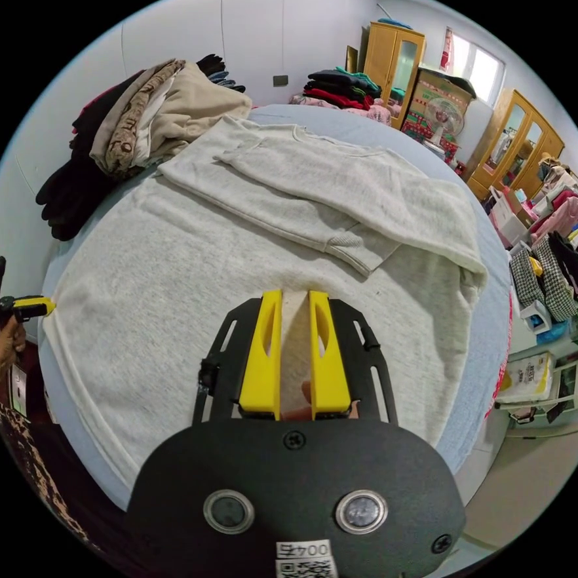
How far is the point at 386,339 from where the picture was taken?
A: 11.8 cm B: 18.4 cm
B
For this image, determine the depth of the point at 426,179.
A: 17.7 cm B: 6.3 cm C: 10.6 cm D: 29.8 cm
D
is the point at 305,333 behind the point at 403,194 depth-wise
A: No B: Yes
A
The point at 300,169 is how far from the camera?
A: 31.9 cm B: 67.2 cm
A
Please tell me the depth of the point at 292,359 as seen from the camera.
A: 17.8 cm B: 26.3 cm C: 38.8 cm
A
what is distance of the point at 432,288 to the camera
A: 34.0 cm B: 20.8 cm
B
